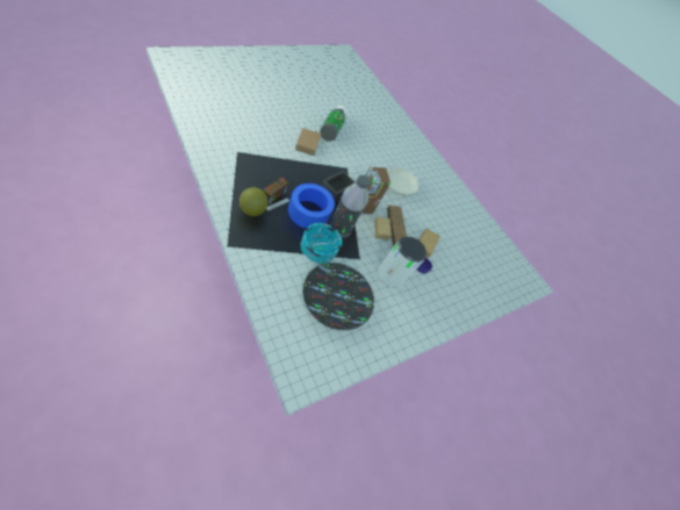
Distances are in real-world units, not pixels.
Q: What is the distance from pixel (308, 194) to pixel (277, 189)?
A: 0.08 meters
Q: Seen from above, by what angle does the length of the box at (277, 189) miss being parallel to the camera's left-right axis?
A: 53 deg
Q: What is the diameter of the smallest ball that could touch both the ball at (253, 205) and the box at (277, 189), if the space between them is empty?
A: 0.01 meters
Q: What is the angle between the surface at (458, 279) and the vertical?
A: 90 deg
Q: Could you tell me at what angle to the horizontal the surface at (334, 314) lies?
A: 0 deg
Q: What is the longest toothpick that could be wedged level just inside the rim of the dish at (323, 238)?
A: 0.08 meters
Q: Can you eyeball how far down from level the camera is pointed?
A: 53 deg
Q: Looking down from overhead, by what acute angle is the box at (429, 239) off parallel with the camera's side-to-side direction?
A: 61 deg
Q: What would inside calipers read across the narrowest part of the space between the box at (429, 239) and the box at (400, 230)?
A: 0.02 meters
